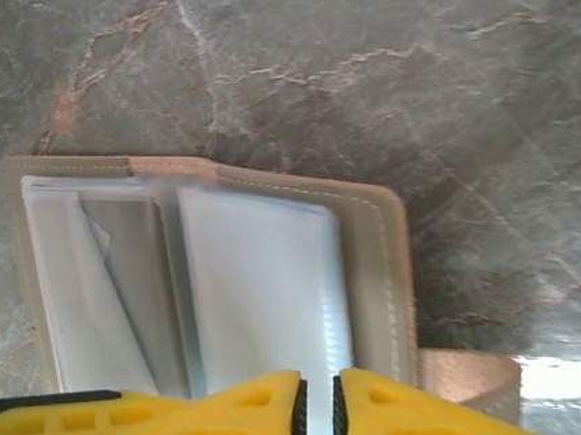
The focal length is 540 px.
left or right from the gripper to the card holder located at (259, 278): left
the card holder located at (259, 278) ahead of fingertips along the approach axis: 5cm
